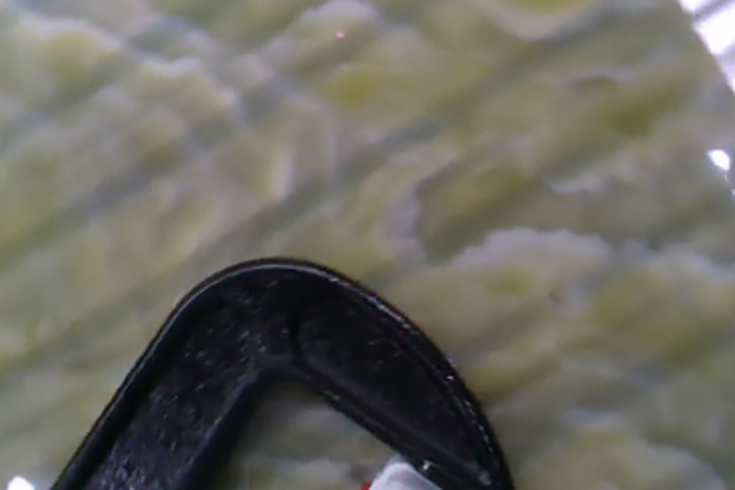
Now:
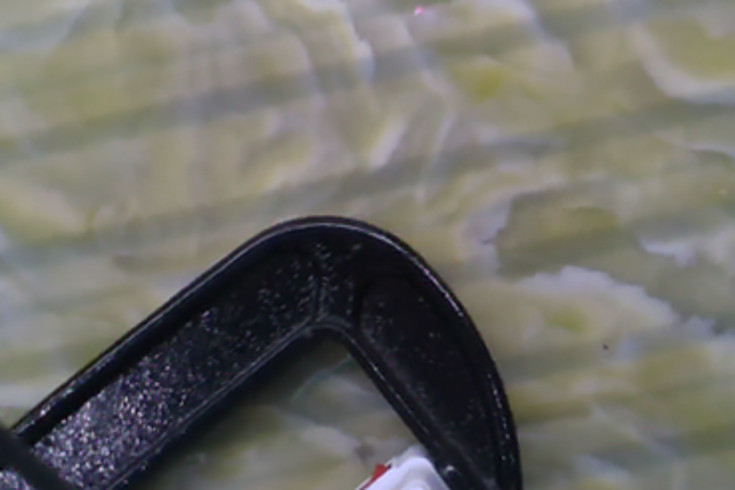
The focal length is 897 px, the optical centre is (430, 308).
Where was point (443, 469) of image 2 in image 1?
[421, 466]
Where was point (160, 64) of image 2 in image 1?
[50, 173]
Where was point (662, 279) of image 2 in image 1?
[584, 215]
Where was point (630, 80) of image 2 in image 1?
[488, 38]
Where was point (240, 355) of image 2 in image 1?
[199, 420]
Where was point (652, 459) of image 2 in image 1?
[632, 392]
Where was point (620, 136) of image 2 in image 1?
[496, 94]
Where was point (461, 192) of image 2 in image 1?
[364, 197]
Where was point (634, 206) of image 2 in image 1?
[532, 155]
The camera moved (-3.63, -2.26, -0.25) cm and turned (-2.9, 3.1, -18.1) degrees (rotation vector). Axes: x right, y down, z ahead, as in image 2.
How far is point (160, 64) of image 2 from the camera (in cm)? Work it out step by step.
Match in image 1: (50, 173)
Lens distortion: small
Without the rotation = (50, 173) rotated by (2.9, -3.1, 18.1) degrees = (58, -1)
Disparity in x = 58 - 160 = -102 px
Pixels from centre = 58 - 430 = -372 px
Depth = (focal length * move right - pixels from centre * move ahead) / disparity = (897 * (-3.63) - (-372) * (-0.25)) / (-102) = (-3256.11 - 93) / (-102) = -3349.11 / (-102) = 32.8 cm
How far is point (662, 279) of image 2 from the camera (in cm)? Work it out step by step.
Match in image 1: (584, 215)
Lens distortion: small
Without the rotation = (584, 215) rotated by (2.9, -3.1, 18.1) degrees = (564, 215)
Disparity in x = 564 - 662 = -98 px
Pixels from centre = 564 - 430 = 134 px
Depth = (focal length * move right - pixels from centre * move ahead) / disparity = (897 * (-3.63) - 134 * (-0.25)) / (-98) = (-3256.11 - (-33.5)) / (-98) = -3222.61 / (-98) = 32.9 cm
